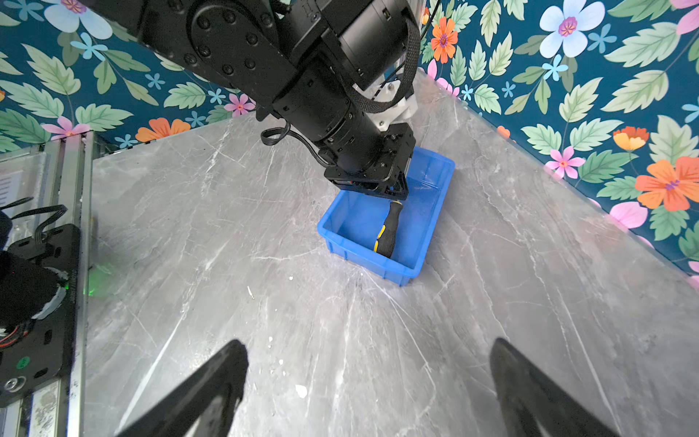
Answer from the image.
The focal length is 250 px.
**Find the distance between the bin at (363, 258) and the camera.**
0.283 metres

**gripper to the screwdriver at (388, 230): go left or go right?**
right

**If I wanted my jaws lined up with the bin at (363, 258), how far would I slide sideways?**
right 0.002 metres

**how much further does the gripper need to advance to be level with the screwdriver at (388, 230)**
0.221 metres

